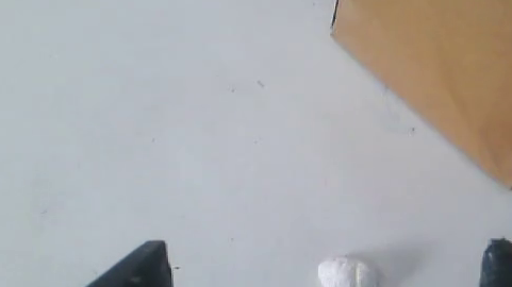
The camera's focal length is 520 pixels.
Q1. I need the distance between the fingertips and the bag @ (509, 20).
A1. ~13.3 cm.

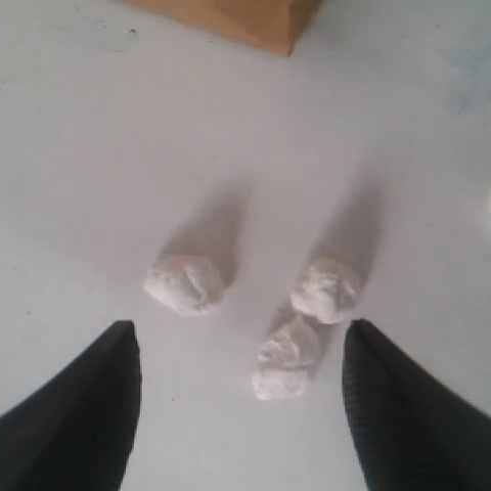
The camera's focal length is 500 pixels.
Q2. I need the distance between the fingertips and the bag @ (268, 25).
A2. ~10.6 cm.

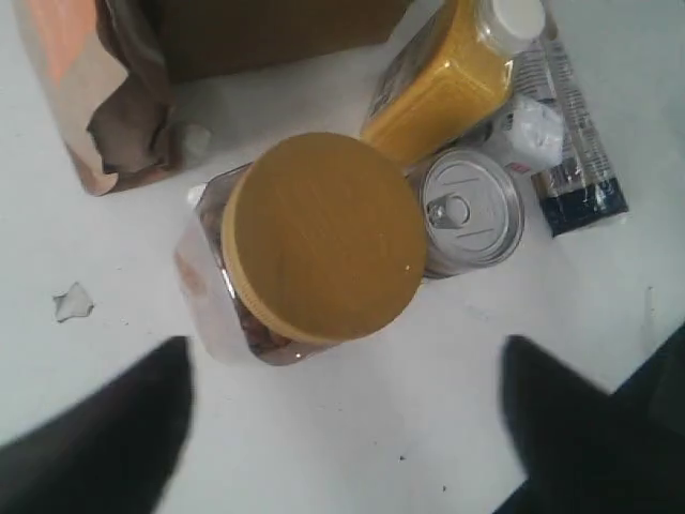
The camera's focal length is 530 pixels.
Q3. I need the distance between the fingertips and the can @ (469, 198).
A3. ~22.0 cm.

